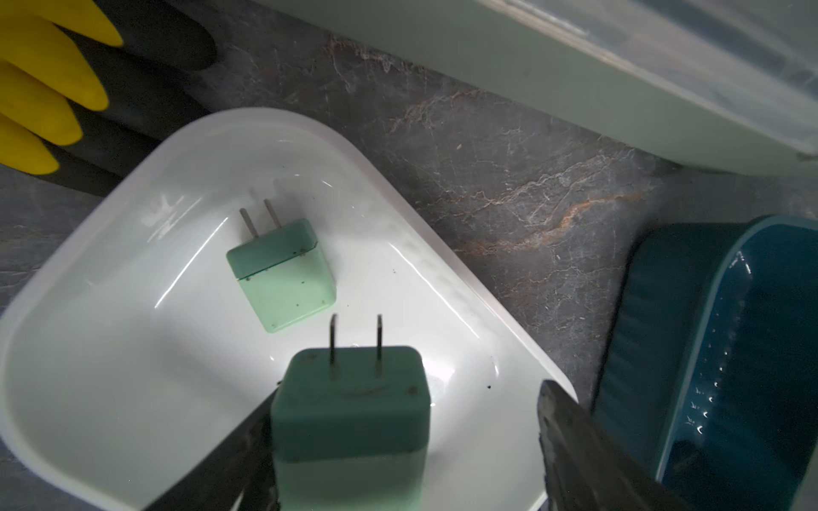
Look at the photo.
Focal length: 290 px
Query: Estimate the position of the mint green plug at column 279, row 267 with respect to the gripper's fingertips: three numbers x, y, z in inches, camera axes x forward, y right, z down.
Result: 2.0, -2.6, -1.7
